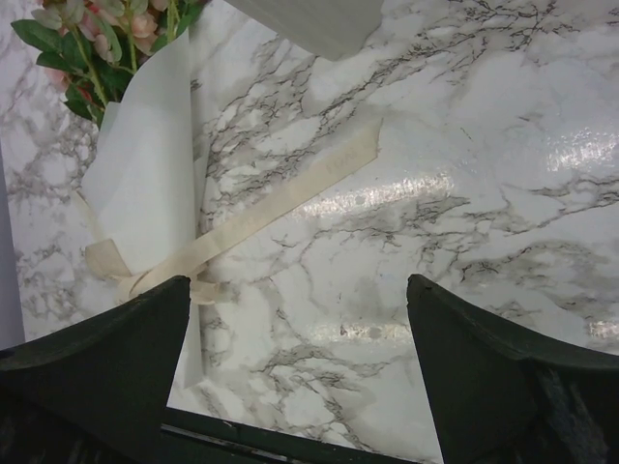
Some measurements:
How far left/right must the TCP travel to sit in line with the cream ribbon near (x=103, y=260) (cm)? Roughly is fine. 23cm to the left
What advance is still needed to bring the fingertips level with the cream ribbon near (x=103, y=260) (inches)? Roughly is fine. ~7in
